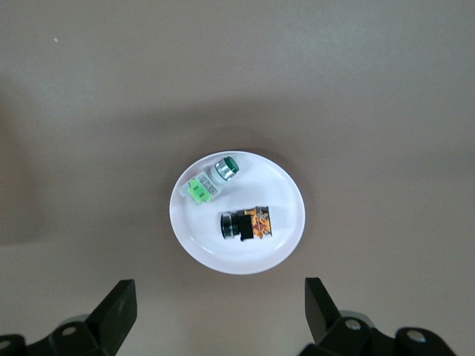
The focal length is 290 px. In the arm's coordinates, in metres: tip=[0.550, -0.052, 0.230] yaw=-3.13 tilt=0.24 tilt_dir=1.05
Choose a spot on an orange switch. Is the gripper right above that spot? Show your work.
Orange switch: at (247, 224)
Where the gripper would land: (250, 169)
Offset right in the image ≈ -0.002 m
Offset up in the image ≈ -0.068 m
Image right, in the arm's axes = (cos(yaw), sin(yaw)) = (cos(-3.13), sin(-3.13)) = (-1.000, -0.012)
Image up, in the arm's axes = (-sin(yaw), cos(yaw)) = (0.012, -1.000)
Move = offset right · image right + offset up · image up = -0.002 · (-1.000, -0.012) + (-0.068) · (0.012, -1.000) = (0.001, 0.068) m
Target = tip + move = (0.550, -0.052) + (0.001, 0.068) = (0.551, 0.016) m
Length of the move = √(0.001² + 0.068²) = 0.068 m
Lined up (within 0.02 m)? 0.068 ≥ 0.02, so no
